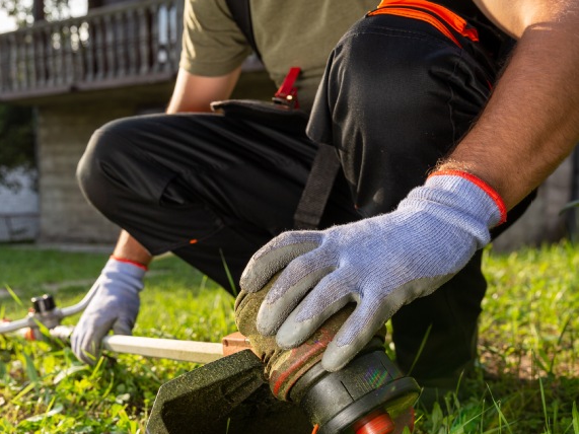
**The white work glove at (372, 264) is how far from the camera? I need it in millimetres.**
899

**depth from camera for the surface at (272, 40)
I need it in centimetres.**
139.5

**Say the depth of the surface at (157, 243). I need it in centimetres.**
142.1

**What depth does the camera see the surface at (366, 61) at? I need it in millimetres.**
1089

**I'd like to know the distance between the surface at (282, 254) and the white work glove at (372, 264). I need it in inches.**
3.1

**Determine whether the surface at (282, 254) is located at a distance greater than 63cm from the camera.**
Yes

